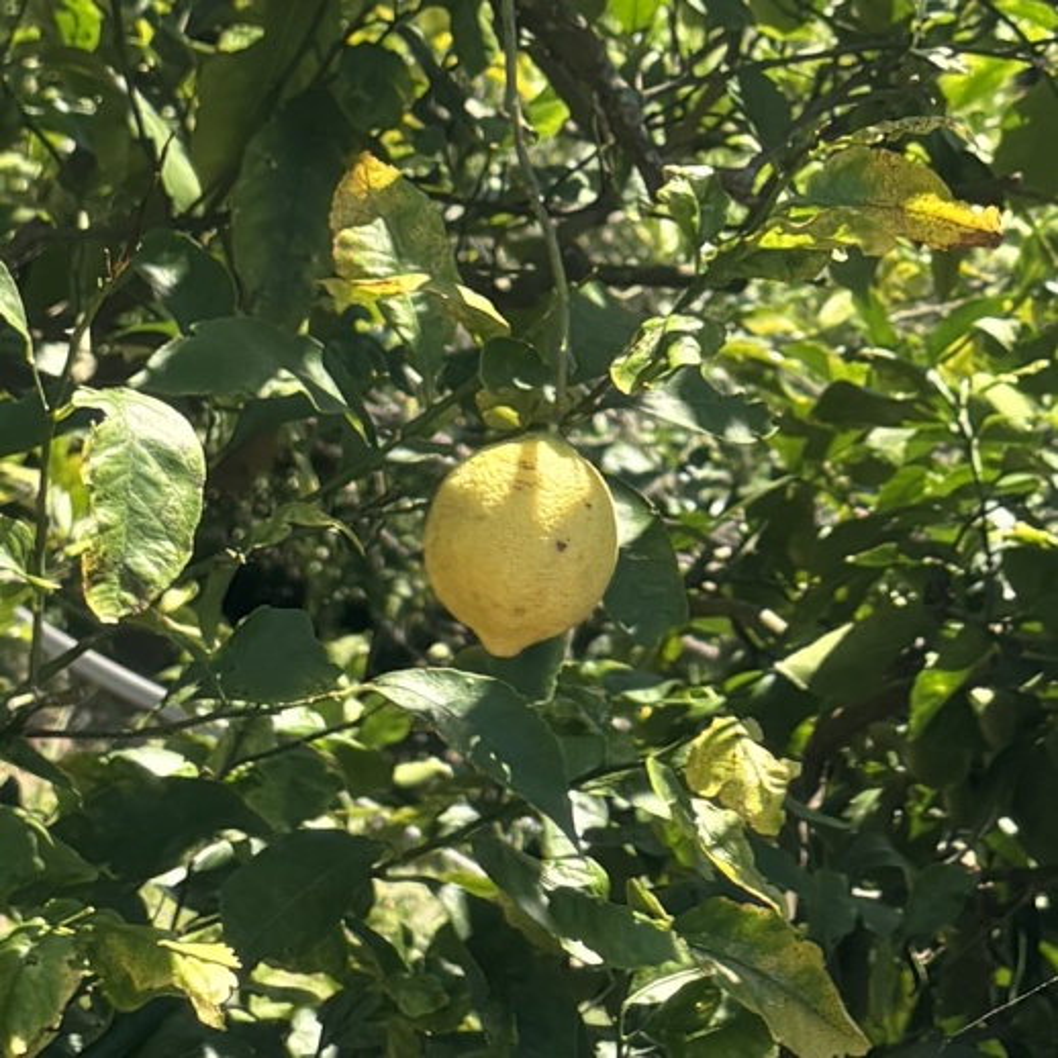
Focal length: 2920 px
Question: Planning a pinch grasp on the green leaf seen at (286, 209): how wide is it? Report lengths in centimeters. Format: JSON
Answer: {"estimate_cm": 4.2}

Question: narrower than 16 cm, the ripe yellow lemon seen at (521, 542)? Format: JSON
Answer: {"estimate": true}

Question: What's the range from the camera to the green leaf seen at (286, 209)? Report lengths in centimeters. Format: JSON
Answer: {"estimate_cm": 130.6}

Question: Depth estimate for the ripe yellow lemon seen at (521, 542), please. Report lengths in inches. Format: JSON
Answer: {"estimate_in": 42.2}

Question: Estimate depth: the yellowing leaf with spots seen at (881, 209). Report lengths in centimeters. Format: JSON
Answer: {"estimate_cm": 107.4}

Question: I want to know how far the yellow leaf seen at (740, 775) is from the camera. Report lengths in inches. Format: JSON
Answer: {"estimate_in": 43.1}

